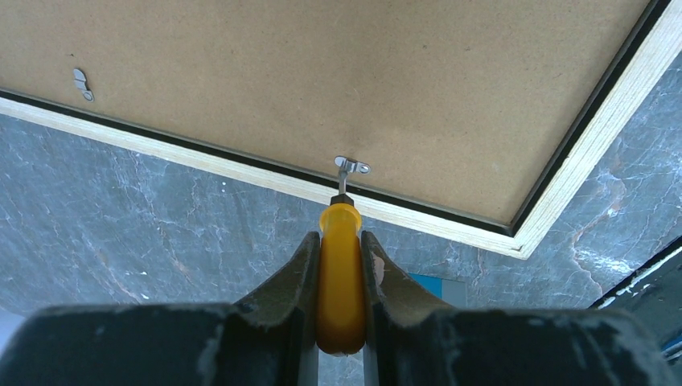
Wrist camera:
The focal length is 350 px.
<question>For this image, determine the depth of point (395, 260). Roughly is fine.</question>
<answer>11 in</answer>
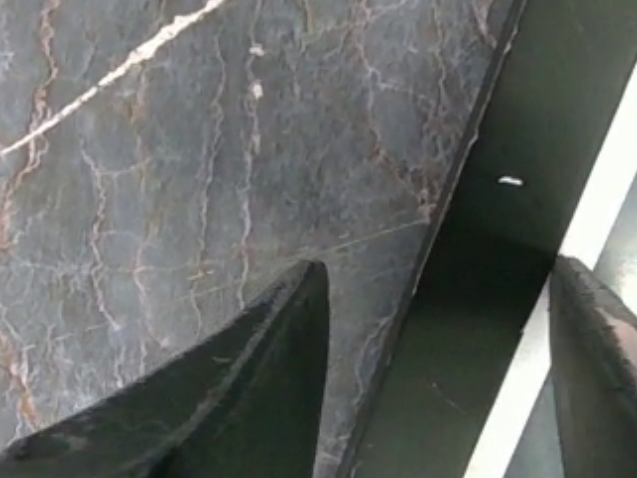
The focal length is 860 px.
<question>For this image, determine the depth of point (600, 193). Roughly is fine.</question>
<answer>5 in</answer>
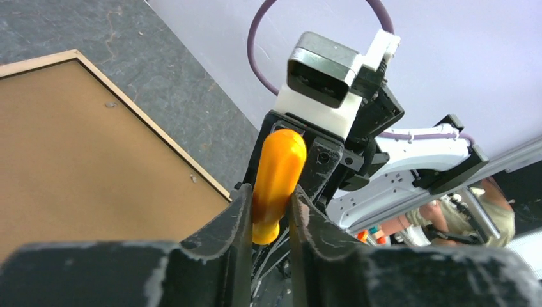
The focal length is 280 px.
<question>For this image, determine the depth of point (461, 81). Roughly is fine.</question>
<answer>27 in</answer>
